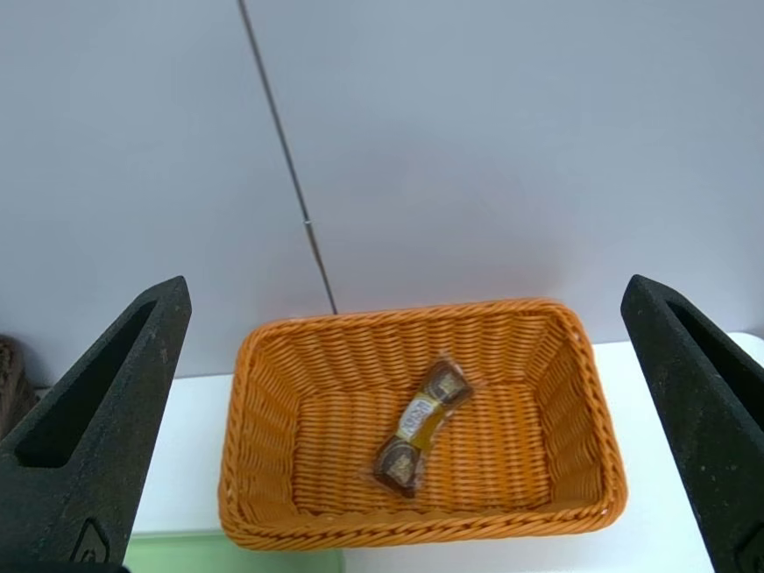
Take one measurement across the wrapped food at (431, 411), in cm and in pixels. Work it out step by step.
True size: about 11.9 cm
Opposite edges: (389, 486), (457, 365)
Size in pixels = sqrt((457 - 389)^2 + (486 - 365)^2) = 139 px
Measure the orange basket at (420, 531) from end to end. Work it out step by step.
True size: about 29.7 cm
Opposite edges: (225, 438), (609, 412)
Size in pixels = sqrt((609 - 225)^2 + (438 - 412)^2) = 385 px
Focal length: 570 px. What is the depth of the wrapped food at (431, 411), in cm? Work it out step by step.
Depth = focal length * true size / size in pixels = 570 * 11.9 / 139 = 48.8 cm
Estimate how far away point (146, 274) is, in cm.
47.1
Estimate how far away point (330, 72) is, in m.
0.333
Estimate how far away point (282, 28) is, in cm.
31.2
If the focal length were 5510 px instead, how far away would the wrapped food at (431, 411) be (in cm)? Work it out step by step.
Depth = focal length * true size / size in pixels = 5510 * 11.9 / 139 = 471.7 cm
